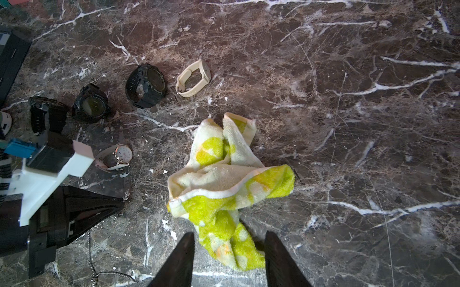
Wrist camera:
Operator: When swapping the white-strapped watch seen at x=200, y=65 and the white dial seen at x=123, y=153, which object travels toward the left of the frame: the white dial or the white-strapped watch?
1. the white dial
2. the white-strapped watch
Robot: 2
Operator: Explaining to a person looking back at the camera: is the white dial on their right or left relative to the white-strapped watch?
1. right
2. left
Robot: 1
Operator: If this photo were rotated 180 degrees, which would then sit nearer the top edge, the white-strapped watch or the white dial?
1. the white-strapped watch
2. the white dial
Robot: 2
